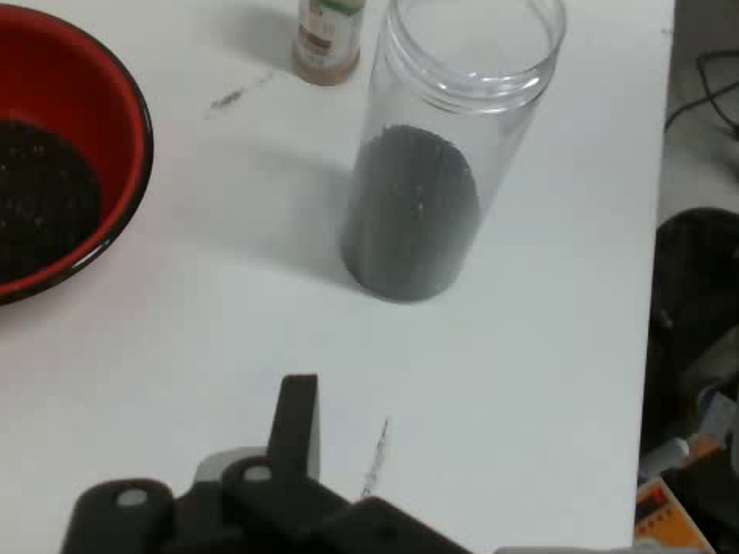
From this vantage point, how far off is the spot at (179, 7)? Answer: 533 mm
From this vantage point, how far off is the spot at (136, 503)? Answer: 127 mm
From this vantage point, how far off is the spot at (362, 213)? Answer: 426 mm
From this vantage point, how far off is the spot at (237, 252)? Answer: 473 mm
